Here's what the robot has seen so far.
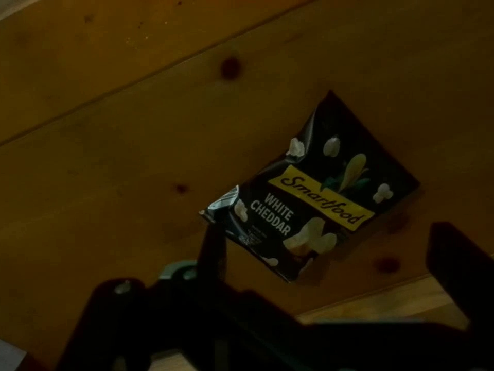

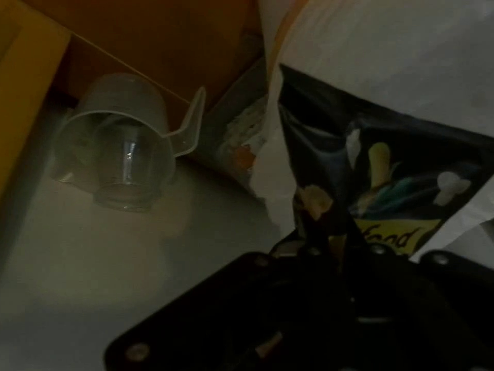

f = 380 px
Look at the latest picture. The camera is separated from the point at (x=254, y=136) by 51.4 centimetres.
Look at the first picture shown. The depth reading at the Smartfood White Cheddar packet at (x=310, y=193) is 32.4 centimetres.
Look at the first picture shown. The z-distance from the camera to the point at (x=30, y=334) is 46.1 centimetres.
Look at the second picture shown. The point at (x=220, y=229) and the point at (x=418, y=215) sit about 44.1 centimetres from each other.
